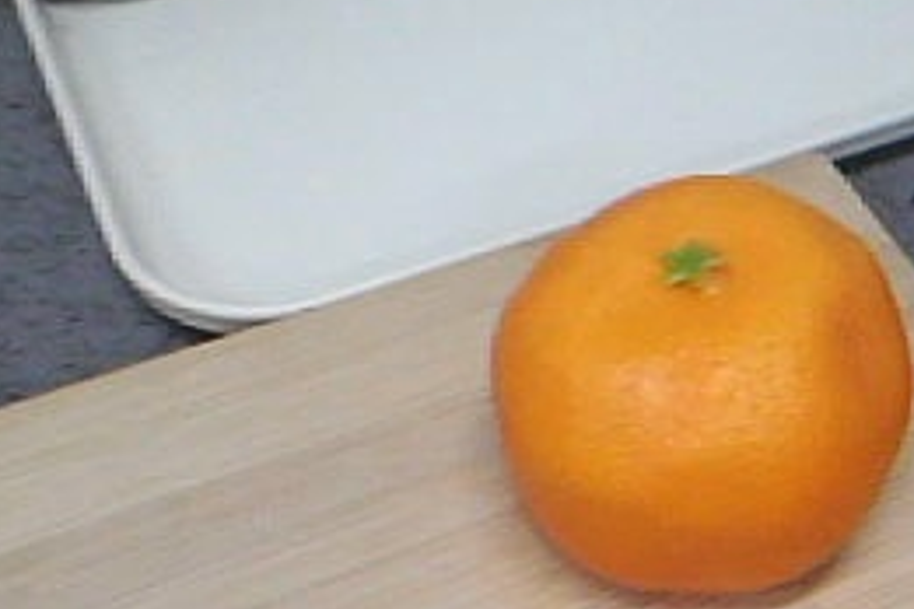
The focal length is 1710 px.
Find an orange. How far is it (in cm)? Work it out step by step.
Location: (702, 376)
Endpoints: (495, 385), (912, 385)
Size in pixels = 912 - 495 = 417 px
Actual size ≈ 7.0 cm
Depth = focal length × actual size / size in pixels = 1710 × 7.0 / 417 = 28.7 cm
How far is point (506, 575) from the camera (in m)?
0.310
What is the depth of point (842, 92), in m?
0.411
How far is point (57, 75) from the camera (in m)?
0.396
